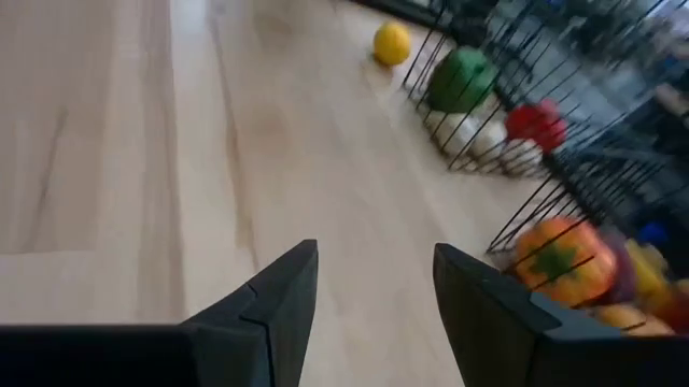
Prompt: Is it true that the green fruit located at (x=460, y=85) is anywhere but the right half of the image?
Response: No

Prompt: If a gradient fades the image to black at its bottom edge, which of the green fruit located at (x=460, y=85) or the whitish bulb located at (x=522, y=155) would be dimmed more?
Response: The whitish bulb

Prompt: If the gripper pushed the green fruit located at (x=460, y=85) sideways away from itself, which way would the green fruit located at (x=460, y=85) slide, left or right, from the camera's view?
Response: Right

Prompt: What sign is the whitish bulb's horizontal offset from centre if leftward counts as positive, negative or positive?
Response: Negative

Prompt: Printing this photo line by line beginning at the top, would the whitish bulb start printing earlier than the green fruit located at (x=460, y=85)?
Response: No

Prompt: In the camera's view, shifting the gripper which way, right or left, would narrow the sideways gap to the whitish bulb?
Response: Right

